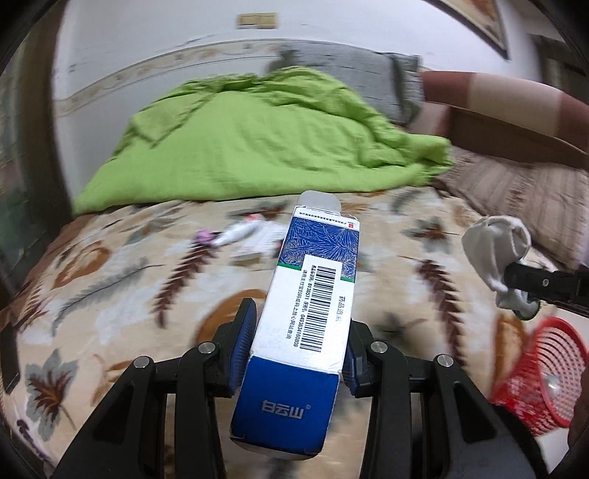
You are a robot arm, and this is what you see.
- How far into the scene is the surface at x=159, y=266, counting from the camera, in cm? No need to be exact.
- 32 cm
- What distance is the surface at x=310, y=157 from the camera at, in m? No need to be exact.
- 0.63 m
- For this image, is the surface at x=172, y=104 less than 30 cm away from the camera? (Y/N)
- N
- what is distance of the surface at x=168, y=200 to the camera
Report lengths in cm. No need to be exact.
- 53 cm
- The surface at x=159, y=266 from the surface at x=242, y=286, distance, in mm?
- 148 mm
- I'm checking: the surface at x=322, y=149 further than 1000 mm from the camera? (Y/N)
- N
